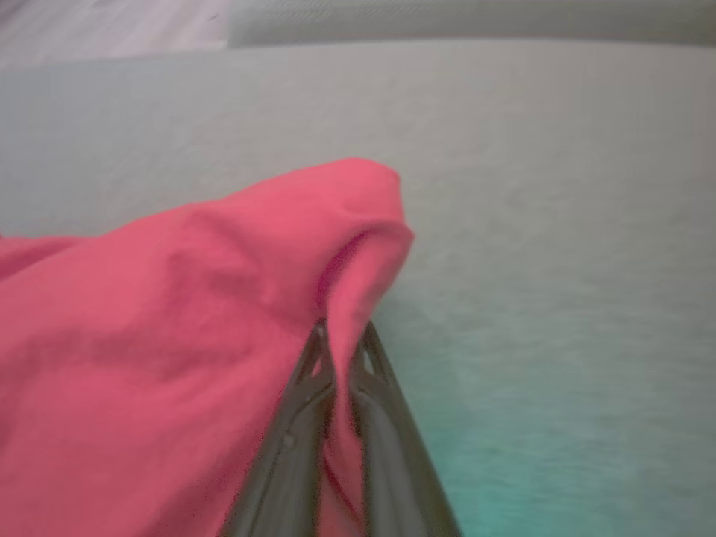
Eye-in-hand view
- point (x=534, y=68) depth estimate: 218 mm
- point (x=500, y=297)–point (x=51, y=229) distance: 211 mm
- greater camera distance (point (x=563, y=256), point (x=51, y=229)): point (x=51, y=229)
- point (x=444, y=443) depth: 112 mm
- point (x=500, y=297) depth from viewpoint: 136 mm
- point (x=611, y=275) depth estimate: 138 mm
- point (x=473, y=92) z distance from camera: 206 mm
